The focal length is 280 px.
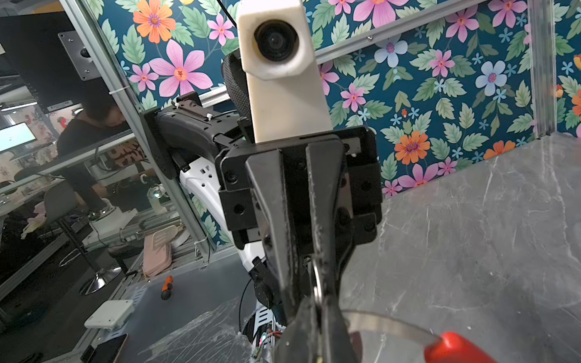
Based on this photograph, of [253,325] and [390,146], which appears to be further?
[390,146]

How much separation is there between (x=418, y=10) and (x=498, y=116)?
0.373 meters

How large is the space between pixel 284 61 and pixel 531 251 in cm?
55.0

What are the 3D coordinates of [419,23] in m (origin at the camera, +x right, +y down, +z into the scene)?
(0.315, -0.359, 0.616)

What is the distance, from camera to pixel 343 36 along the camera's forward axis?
0.647m

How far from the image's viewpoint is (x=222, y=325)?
0.603 metres

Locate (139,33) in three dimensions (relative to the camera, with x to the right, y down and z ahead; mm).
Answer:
(-341, -319, 648)

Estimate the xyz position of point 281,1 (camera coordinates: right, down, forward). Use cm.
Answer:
(-0.4, -7.8, 12.2)

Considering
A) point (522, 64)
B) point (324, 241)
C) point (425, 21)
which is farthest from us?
point (522, 64)

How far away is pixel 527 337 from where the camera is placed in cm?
36.5

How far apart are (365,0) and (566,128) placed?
24.73 inches

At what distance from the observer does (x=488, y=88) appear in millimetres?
699

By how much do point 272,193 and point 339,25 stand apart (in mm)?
633

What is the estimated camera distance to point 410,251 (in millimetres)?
565

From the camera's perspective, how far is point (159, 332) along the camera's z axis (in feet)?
2.185

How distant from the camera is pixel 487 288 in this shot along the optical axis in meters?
0.438

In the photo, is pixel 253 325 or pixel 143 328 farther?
pixel 143 328

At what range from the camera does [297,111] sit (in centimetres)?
16.9

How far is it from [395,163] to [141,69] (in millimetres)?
695

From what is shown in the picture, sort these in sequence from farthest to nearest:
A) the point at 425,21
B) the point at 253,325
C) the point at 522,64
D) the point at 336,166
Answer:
the point at 522,64
the point at 425,21
the point at 253,325
the point at 336,166

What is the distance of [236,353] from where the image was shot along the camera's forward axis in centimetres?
53.7

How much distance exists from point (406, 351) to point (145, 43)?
0.771 m
